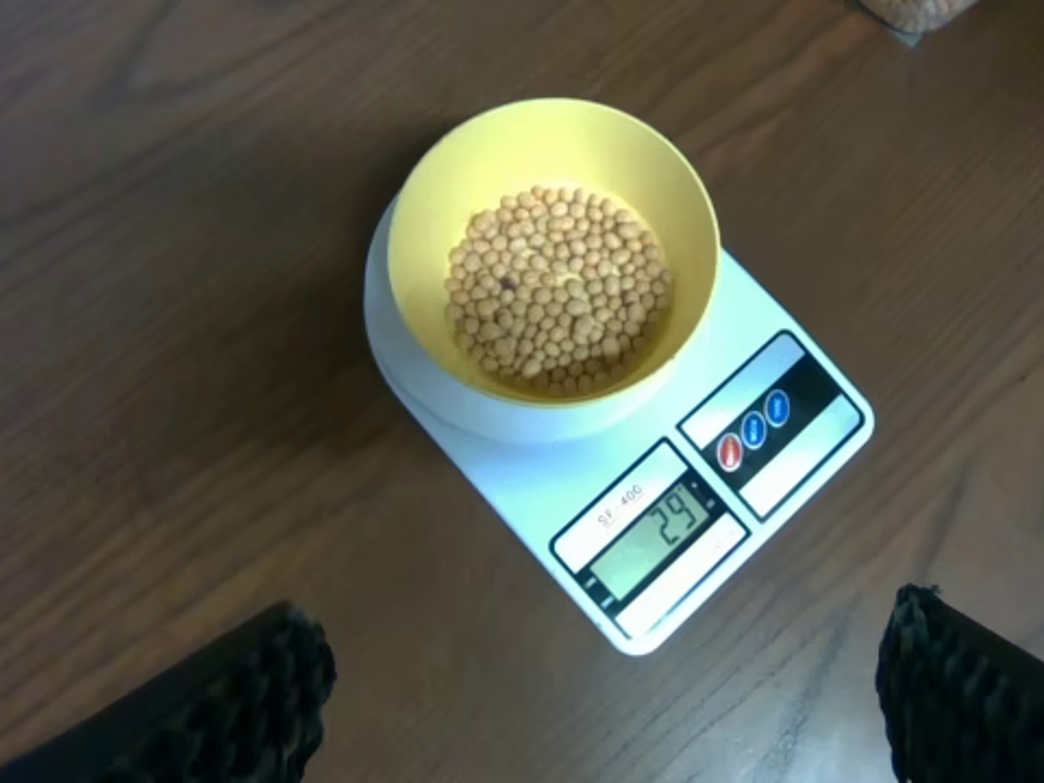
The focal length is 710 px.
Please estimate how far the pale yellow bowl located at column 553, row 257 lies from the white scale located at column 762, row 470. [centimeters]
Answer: 13 cm.
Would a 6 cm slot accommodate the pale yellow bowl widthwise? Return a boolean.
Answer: False
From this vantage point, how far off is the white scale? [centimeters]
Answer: 30 cm.
